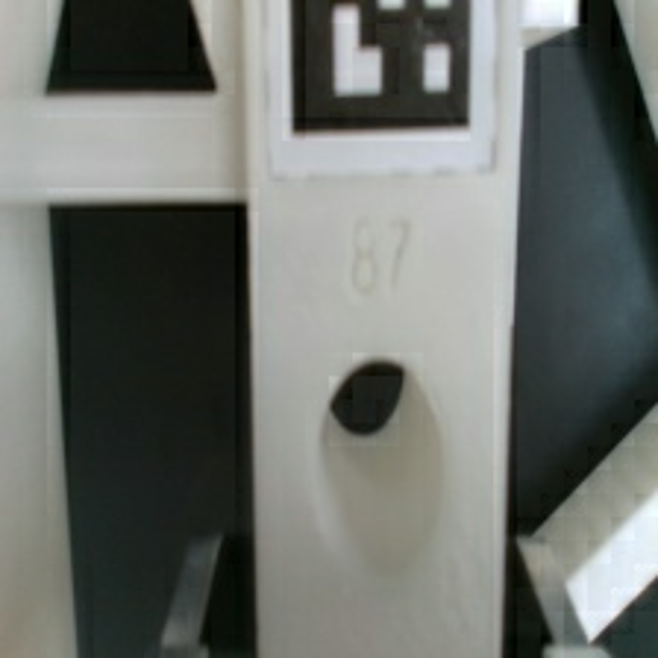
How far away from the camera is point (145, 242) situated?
21.8 cm

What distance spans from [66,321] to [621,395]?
265 mm

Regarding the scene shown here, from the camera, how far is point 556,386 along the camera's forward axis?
222mm

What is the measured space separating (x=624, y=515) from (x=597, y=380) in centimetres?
3.8

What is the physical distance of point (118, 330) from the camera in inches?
8.80

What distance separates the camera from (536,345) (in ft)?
0.721

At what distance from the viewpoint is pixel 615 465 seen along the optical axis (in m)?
0.216

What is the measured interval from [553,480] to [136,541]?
0.682 ft

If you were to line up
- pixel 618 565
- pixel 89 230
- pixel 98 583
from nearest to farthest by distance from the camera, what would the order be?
pixel 618 565 < pixel 89 230 < pixel 98 583

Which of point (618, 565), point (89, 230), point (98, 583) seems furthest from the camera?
point (98, 583)

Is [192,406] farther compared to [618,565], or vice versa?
[192,406]

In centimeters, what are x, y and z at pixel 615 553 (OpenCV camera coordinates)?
(11.9, 5.5, 19.7)

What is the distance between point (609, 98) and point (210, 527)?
0.219m

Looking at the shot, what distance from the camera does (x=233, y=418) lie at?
0.228 m

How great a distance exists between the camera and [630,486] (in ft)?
0.672

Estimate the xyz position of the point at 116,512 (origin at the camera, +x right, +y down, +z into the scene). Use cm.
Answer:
(-10.9, 5.3, 23.4)

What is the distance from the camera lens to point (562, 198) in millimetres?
212

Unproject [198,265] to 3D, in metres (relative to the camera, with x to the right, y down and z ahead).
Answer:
(-0.064, -0.015, 0.219)

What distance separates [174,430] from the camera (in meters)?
0.229

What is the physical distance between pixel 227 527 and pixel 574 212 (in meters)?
0.186

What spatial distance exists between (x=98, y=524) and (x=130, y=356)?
0.173 ft

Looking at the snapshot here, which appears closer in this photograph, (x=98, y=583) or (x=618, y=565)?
(x=618, y=565)

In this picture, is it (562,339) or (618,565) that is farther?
(562,339)
